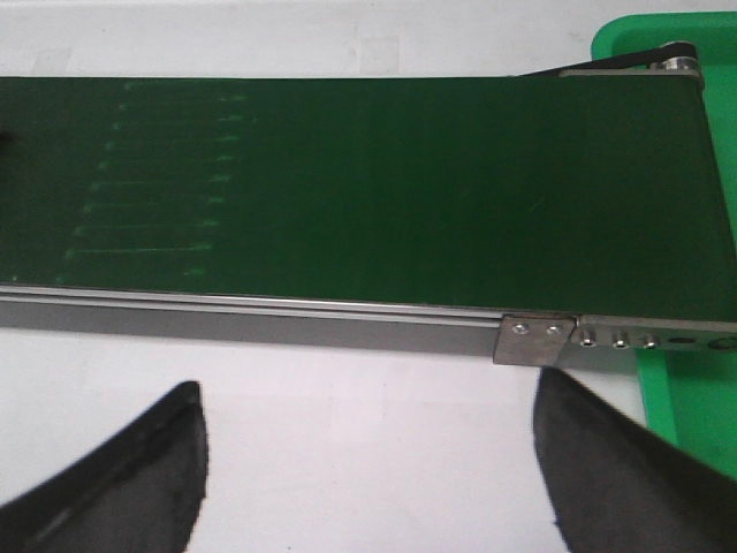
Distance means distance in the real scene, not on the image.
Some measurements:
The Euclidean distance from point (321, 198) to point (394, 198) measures 4.0 centimetres.
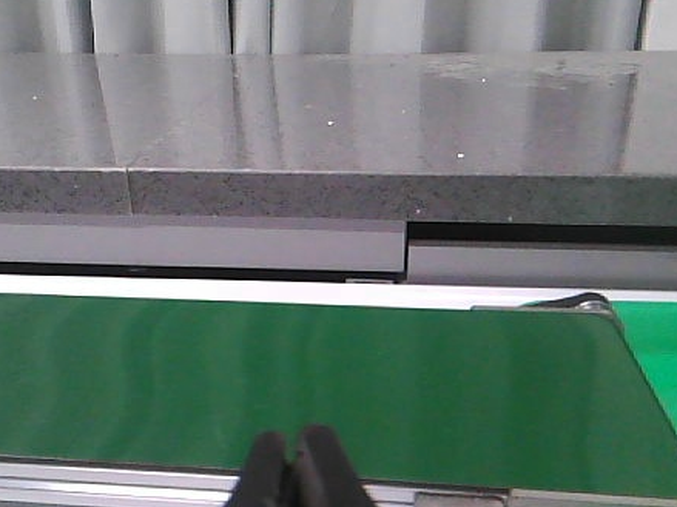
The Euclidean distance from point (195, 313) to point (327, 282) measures 22.9 centimetres.
